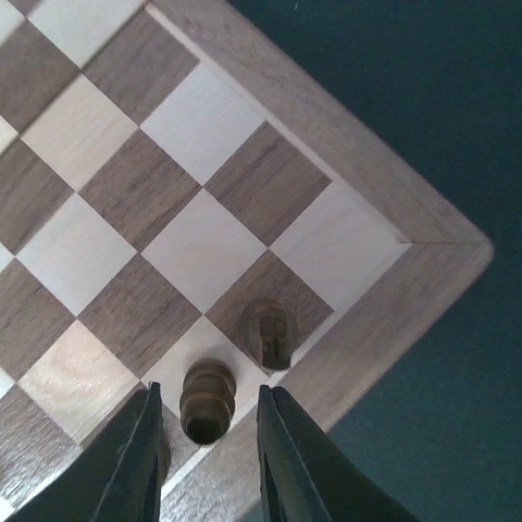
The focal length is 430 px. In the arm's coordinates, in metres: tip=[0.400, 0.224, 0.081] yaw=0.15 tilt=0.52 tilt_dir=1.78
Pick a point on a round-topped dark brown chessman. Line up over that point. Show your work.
Round-topped dark brown chessman: at (208, 405)
Going straight down, the gripper lands at: (211, 395)
Error right in the picture ~ 0.000 m
Error up in the picture ~ -0.002 m
Picture right, in the arm's axes = (cos(yaw), sin(yaw)) = (cos(0.15), sin(0.15)) = (0.989, 0.149)
Picture up, in the arm's axes = (-sin(yaw), cos(yaw)) = (-0.149, 0.989)
Move = error right * picture right + error up * picture up = 0.000 * (0.989, 0.149) + (-0.002) * (-0.149, 0.989) = (0.000, -0.002) m
Target = tip + move = (0.400, 0.224) + (0.000, -0.002) = (0.400, 0.222) m
Distance to move = sqrt(0.000**2 + (-0.002)**2) = 0.002 m
Lined up already (within 0.02 m)? 0.002 < 0.02, so yes
